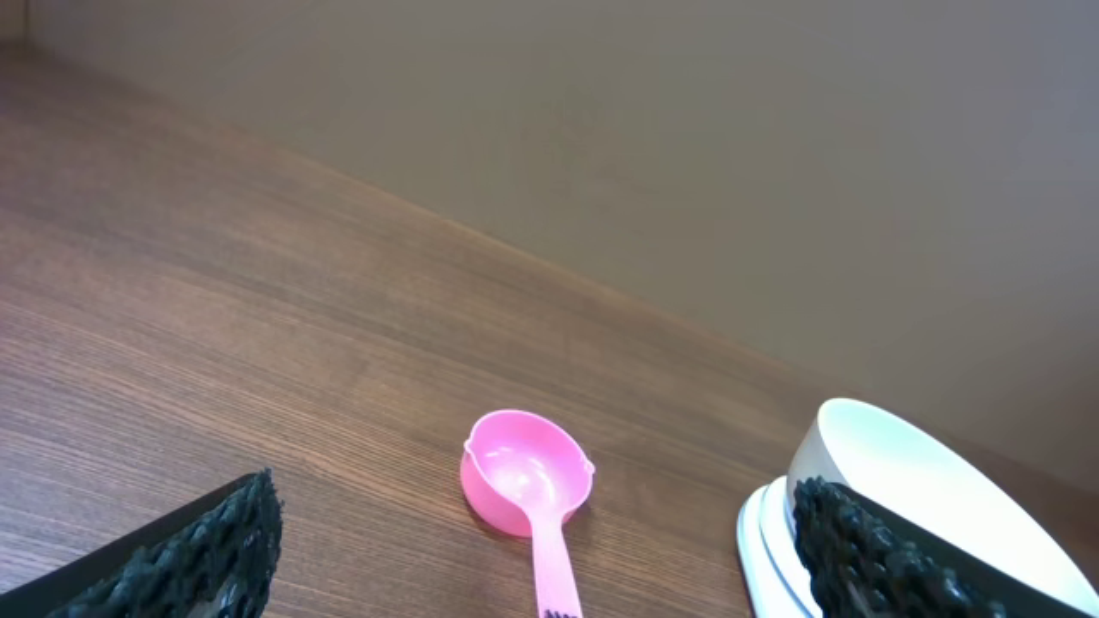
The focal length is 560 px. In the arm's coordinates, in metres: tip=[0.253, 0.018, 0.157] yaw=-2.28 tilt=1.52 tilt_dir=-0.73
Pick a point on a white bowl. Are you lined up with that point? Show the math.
White bowl: at (864, 448)
Going straight down, the gripper lands: below the image
Gap right in the image ~ 0.281 m
Gap up in the image ~ 0.225 m
Image right, in the arm's axes = (cos(yaw), sin(yaw)) = (cos(-2.28), sin(-2.28)) = (-0.651, -0.759)
Image up, in the arm's axes = (-sin(yaw), cos(yaw)) = (0.759, -0.651)
Move = gap right * image right + gap up * image up = 0.281 * (-0.651, -0.759) + 0.225 * (0.759, -0.651) = (-0.012, -0.360) m
New position = tip + move = (0.253, 0.018) + (-0.012, -0.360) = (0.241, -0.342) m
Length of the move = sqrt((-0.012)**2 + (-0.360)**2) = 0.360 m
Lined up (within 0.02 m)? 0.360 >= 0.02, so no
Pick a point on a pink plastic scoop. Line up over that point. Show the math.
Pink plastic scoop: at (528, 471)
Going straight down, the gripper lands: below the image
Gap right in the image ~ 0.055 m
Gap up in the image ~ 0.178 m
Image right, in the arm's axes = (cos(yaw), sin(yaw)) = (cos(-2.28), sin(-2.28)) = (-0.651, -0.759)
Image up, in the arm's axes = (-sin(yaw), cos(yaw)) = (0.759, -0.651)
Move = gap right * image right + gap up * image up = 0.055 * (-0.651, -0.759) + 0.178 * (0.759, -0.651) = (0.099, -0.158) m
New position = tip + move = (0.253, 0.018) + (0.099, -0.158) = (0.352, -0.140) m
Length of the move = sqrt(0.099**2 + (-0.158)**2) = 0.186 m
Lined up before the move (within 0.02 m)? 0.186 >= 0.02, so no
